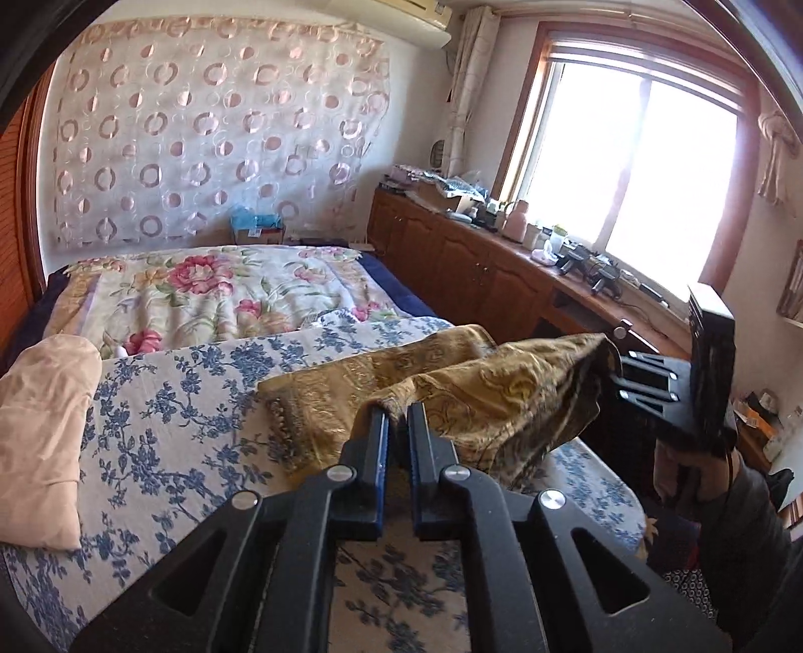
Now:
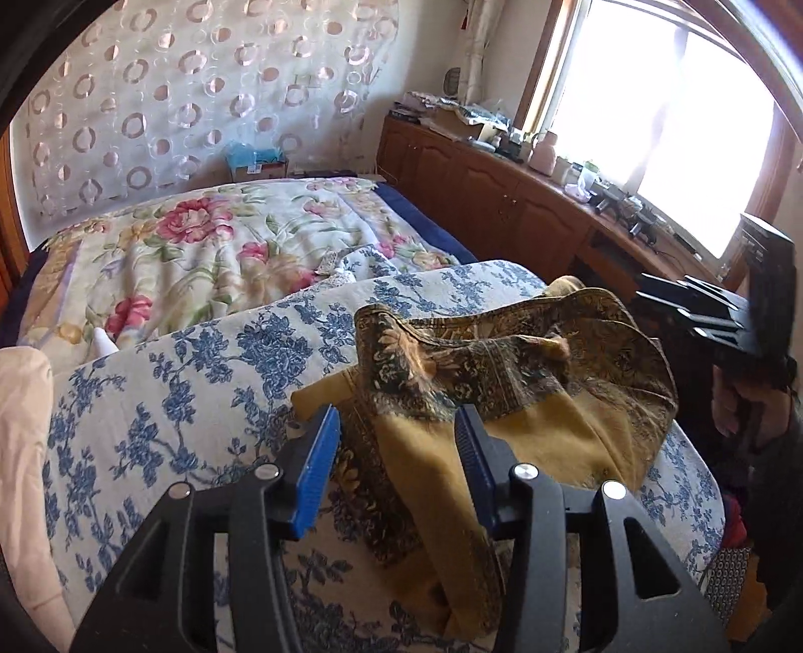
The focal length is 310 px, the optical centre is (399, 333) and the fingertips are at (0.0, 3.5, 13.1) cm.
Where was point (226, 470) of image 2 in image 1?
[213, 418]
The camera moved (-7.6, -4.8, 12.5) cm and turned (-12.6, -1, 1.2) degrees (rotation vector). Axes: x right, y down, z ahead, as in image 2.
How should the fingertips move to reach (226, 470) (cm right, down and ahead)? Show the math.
In image 1: (213, 418)
Lens distortion: significant, but it mostly cancels in the depth
Corrected for the turn = (213, 418) rotated by (12.6, 1, -1.2) degrees = (228, 351)
Shift in y = 351 - 470 = -119 px
Pixels from centre = 351 - 333 = 18 px
Depth = (focal length · move down - pixels from centre · move ahead) / shift = (310 · (-4.8) - 18 · 12.5) / (-119) = (-1488 - 225) / (-119) = -1713 / (-119) = 14.4 cm
Right of the camera ≈ -9.9 cm
Down from the camera ≈ 7.8 cm
From the fingertips = (right, down, depth) - fingertips = (-9.9, 7.8, 14.4) - (0.0, 3.5, 13.1) = (-9.9, 4.3, 1.3) cm
Between the fingers? no
